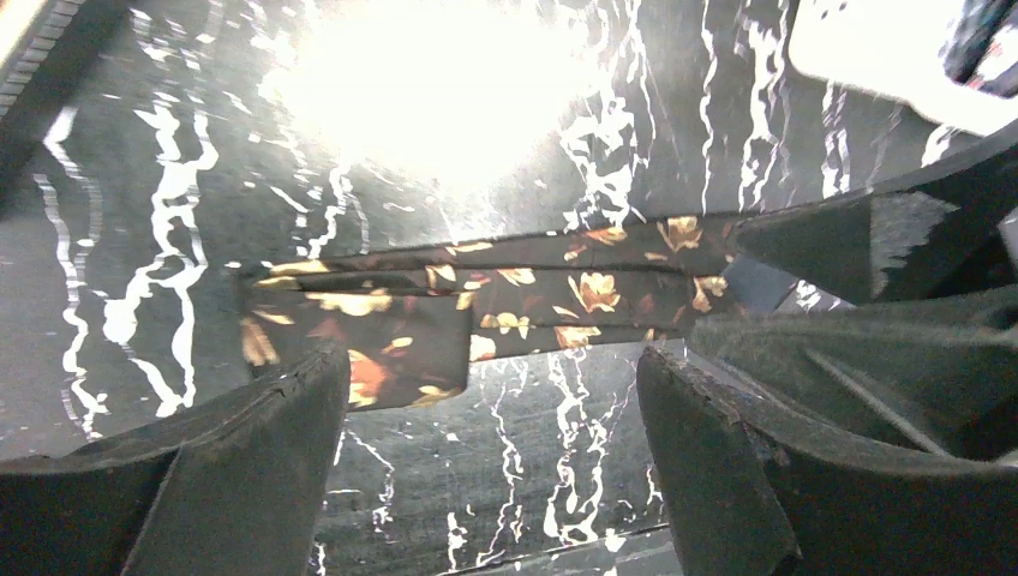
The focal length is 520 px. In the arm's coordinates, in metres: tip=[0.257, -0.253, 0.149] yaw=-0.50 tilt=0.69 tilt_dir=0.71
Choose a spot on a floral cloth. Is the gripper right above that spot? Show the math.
Floral cloth: pixel (429, 309)
Where the gripper would land: (423, 268)
Gap right in the picture: about -0.004 m
Gap up in the picture: about -0.011 m
Picture right, in the arm's axes = (cos(yaw), sin(yaw)) = (cos(-0.50), sin(-0.50)) = (0.878, -0.479)
Picture up, in the arm's axes = (-sin(yaw), cos(yaw)) = (0.479, 0.878)
Move = gap right * picture right + gap up * picture up = -0.004 * (0.878, -0.479) + (-0.011) * (0.479, 0.878) = (-0.009, -0.008) m
Goal = tip + move = (0.257, -0.253) + (-0.009, -0.008) = (0.248, -0.261) m
Length of the move = sqrt((-0.009)^2 + (-0.008)^2) = 0.012 m
Lined up (within 0.02 m)? 0.012 < 0.02, so yes
